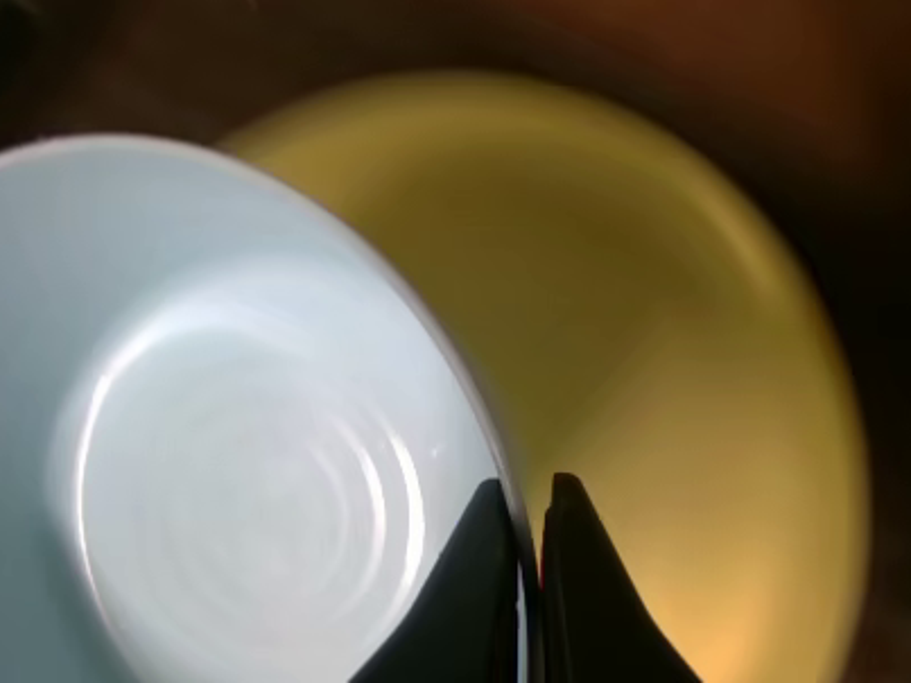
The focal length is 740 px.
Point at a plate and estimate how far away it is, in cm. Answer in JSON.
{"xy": [708, 367], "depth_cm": 18.6}
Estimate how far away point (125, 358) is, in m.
0.138
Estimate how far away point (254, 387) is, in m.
0.136
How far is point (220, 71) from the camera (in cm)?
21.6
